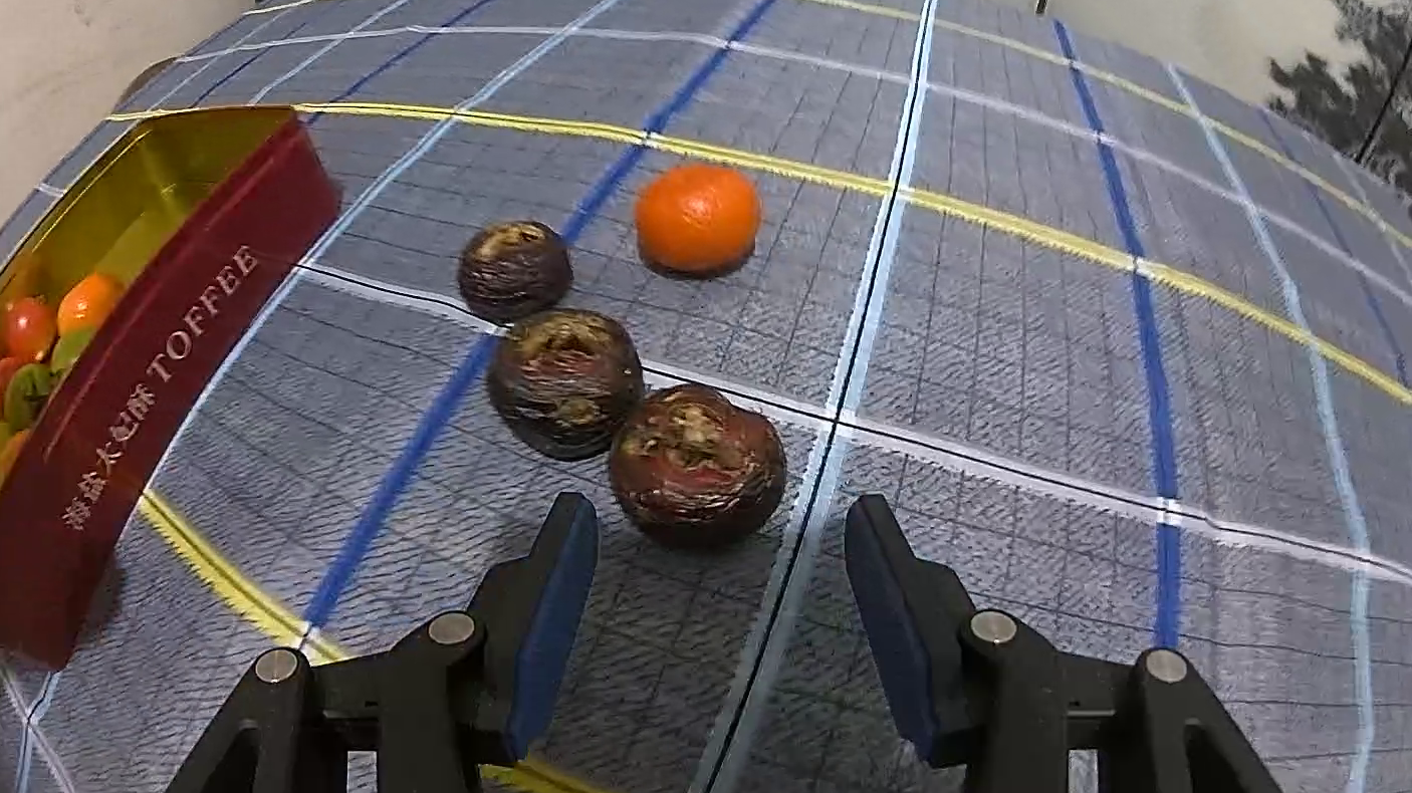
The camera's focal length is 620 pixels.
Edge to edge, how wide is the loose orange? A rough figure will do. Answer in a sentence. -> It's about 39 mm across.
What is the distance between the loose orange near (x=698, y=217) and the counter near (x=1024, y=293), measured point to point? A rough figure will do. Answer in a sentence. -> I'd say 114 mm.
